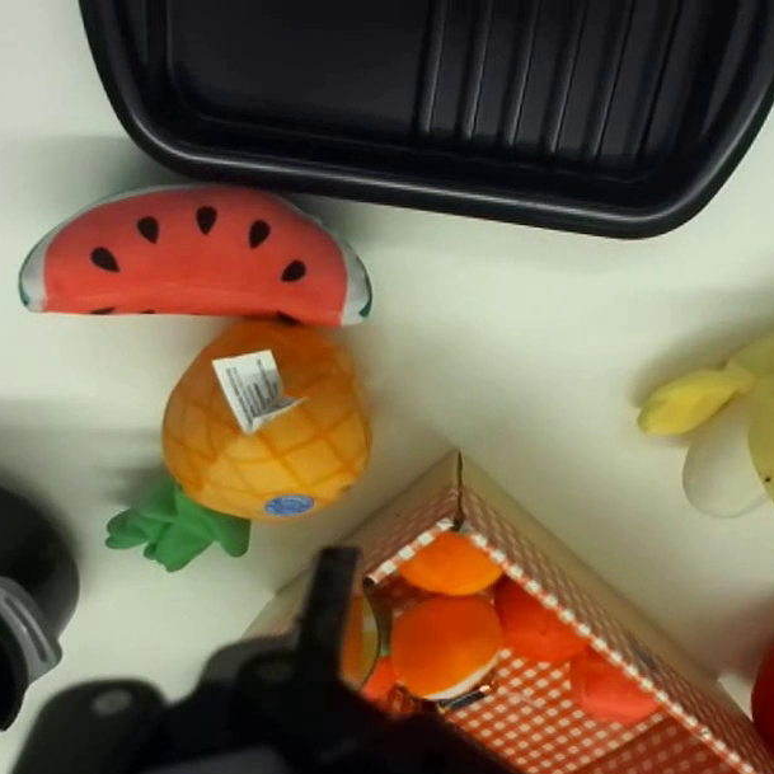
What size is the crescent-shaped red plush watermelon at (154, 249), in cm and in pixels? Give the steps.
Actual size ≈ 12.1 cm
Endpoints: (37, 244), (357, 259)
Size in pixels = √((357 − 37)² + (259 − 244)²) = 320 px
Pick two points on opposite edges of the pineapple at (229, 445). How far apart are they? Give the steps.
Actual size ≈ 7.8 cm
Endpoints: (165, 415), (339, 497)
Size in pixels = √((339 − 165)² + (497 − 415)²) = 192 px
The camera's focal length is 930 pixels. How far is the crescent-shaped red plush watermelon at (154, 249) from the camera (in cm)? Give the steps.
Depth = focal length × actual size ÷ size in pixels = 930 × 12.1 ÷ 320 = 35.2 cm
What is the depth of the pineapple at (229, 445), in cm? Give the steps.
Depth = focal length × actual size ÷ size in pixels = 930 × 7.8 ÷ 192 = 37.8 cm
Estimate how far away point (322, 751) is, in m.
0.095
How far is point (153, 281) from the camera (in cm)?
36.6
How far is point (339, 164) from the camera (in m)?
0.369
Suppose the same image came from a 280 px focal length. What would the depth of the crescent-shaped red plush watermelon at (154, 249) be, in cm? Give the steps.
Depth = focal length × actual size ÷ size in pixels = 280 × 12.1 ÷ 320 = 10.6 cm
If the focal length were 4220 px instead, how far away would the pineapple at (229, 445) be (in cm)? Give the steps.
Depth = focal length × actual size ÷ size in pixels = 4220 × 7.8 ÷ 192 = 171.4 cm
